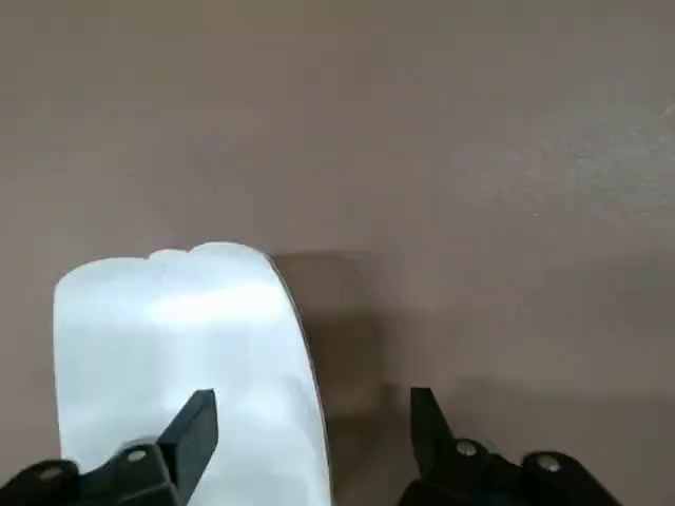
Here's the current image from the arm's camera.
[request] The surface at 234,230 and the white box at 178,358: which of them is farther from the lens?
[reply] the surface at 234,230
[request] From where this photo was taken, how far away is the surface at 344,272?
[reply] around 18.2 cm
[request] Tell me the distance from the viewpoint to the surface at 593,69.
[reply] around 16.1 cm
